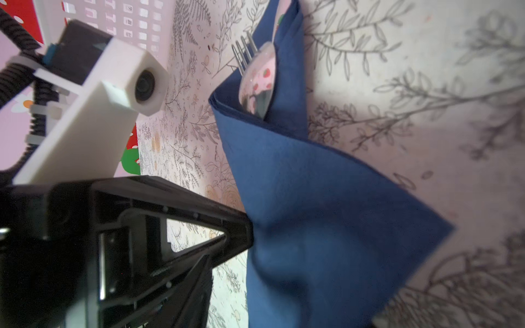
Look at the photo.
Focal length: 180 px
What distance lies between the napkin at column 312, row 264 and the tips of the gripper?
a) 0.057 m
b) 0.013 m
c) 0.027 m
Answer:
c
